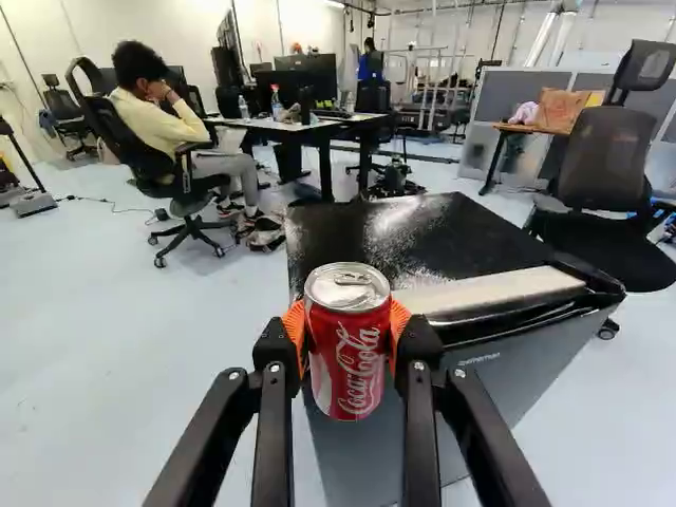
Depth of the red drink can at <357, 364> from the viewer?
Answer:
16.4 cm
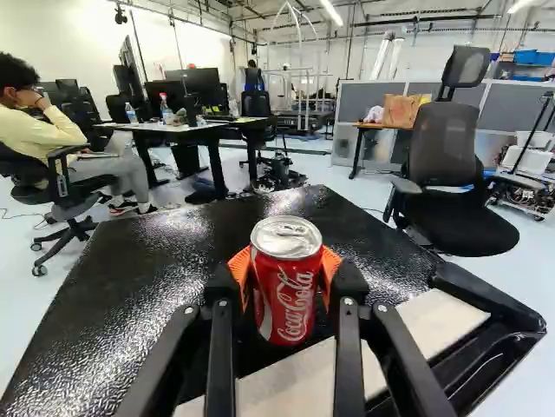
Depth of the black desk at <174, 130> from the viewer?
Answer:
154.9 cm
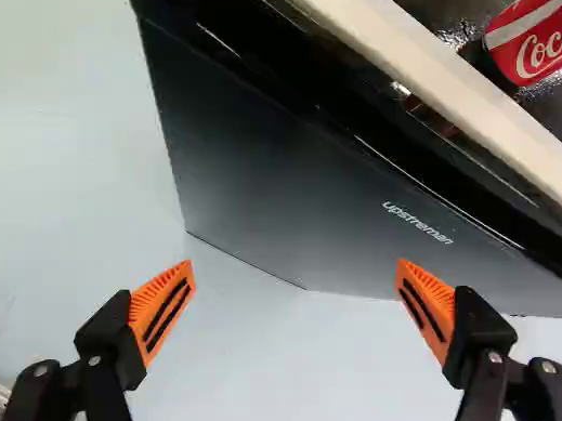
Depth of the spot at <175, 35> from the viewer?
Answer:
14.5 cm
